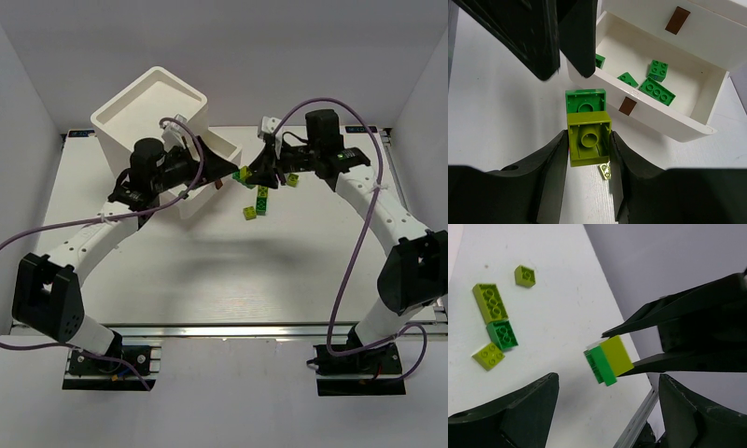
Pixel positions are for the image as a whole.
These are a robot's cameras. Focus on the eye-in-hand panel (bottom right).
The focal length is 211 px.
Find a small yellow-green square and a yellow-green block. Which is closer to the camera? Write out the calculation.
Small yellow-green square: pixel (525, 276), depth ~ 41.7 cm
Yellow-green block: pixel (488, 355), depth ~ 32.9 cm
Compare the depths: 32.9 < 41.7
Answer: yellow-green block
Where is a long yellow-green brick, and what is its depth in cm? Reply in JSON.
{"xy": [489, 302], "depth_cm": 34.6}
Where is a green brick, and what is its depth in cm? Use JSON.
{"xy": [502, 334], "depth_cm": 35.5}
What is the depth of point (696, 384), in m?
0.767
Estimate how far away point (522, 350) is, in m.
0.397
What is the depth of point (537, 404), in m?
0.110
